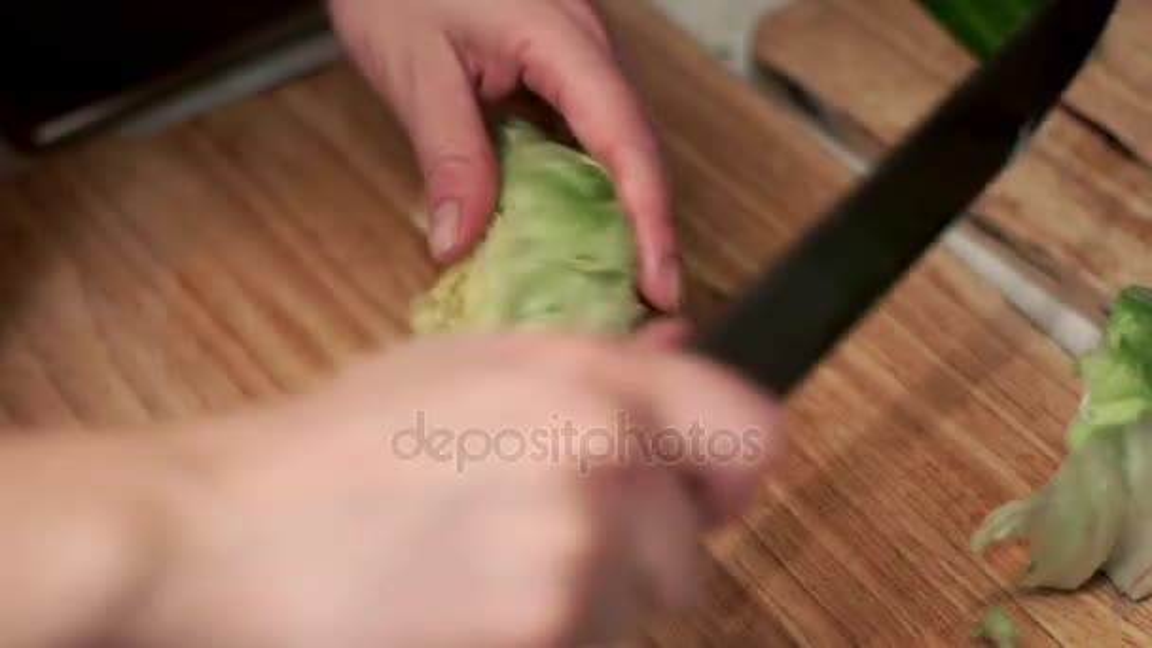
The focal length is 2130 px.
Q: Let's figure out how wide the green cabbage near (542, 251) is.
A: 6 centimeters
